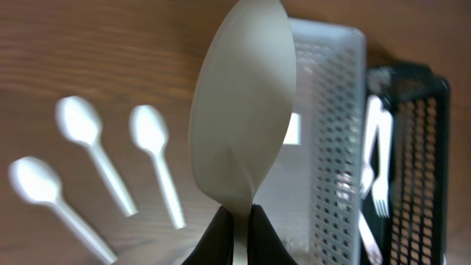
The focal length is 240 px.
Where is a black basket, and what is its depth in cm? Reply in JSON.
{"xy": [409, 234], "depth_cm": 32.9}
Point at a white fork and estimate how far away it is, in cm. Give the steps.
Position in the image: (380, 186)
Opposite edges: (379, 216), (384, 110)
Apparent span = √((384 − 379)² + (216 − 110)²) = 106 px
Physical span ≈ 16.4 cm
Depth = focal length × physical span ÷ apparent span = 240 × 16.4 ÷ 106 = 37.1 cm
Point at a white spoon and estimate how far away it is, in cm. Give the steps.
Position in the image: (148, 127)
Opposite edges: (140, 105), (181, 227)
Apparent span = √((181 − 140)² + (227 − 105)²) = 129 px
Physical span ≈ 17.0 cm
Depth = focal length × physical span ÷ apparent span = 240 × 17.0 ÷ 129 = 31.6 cm
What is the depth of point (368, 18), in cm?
38.9
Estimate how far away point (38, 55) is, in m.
0.293
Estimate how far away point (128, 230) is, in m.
0.305
